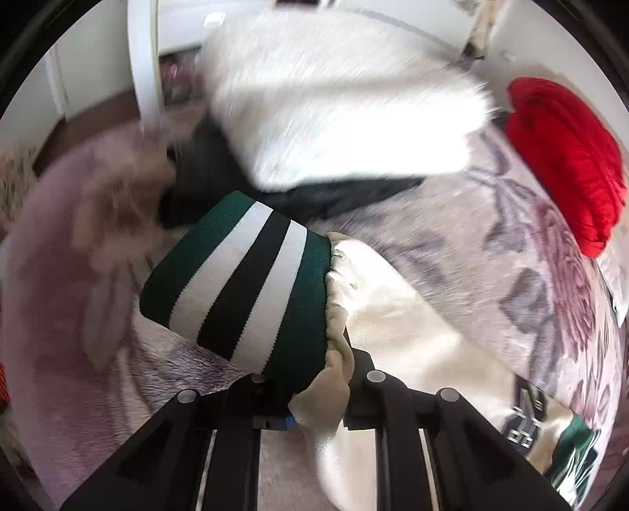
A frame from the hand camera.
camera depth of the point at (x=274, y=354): 7.7 cm
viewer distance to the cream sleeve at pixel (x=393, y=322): 20.0 cm
